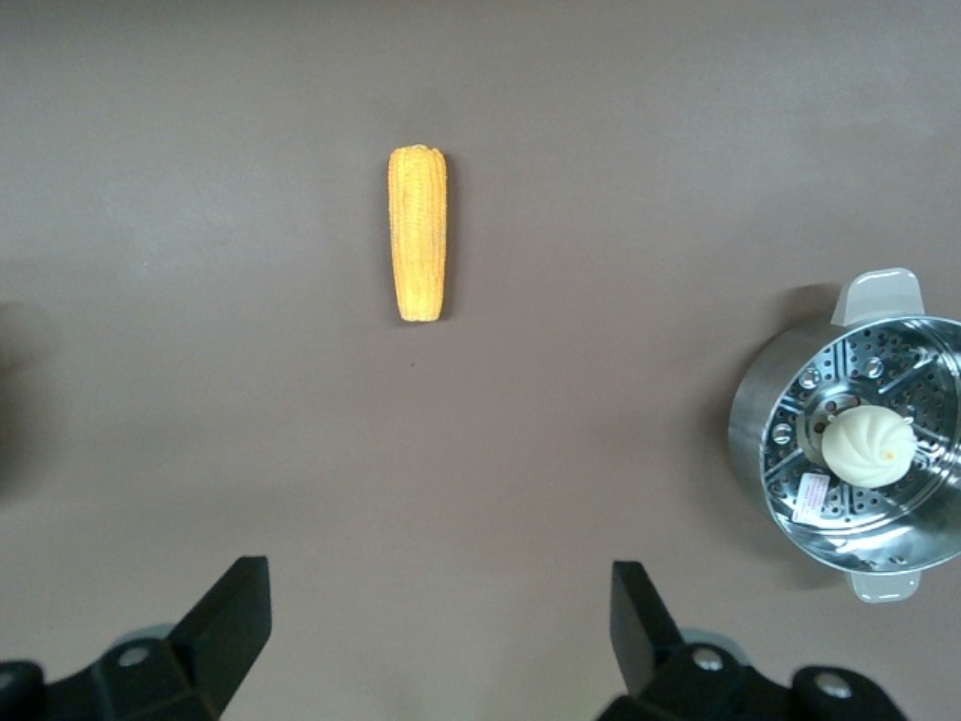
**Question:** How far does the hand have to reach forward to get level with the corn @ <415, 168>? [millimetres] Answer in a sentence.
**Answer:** Only counting the approach direction, the corn @ <415, 168> is forward of the fingertip plane by 357 mm.

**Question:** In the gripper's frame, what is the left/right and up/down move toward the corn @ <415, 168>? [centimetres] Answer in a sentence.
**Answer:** To center the corn @ <415, 168> on the tool axis, the gripper moves 4.5 cm left and 18.6 cm up.

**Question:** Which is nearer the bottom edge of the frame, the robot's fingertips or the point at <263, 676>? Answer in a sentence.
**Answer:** The point at <263, 676> is nearer the bottom of the frame than the robot's fingertips.

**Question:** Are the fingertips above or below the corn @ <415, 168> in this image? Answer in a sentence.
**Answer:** The fingertips appear below the corn @ <415, 168> in the image.

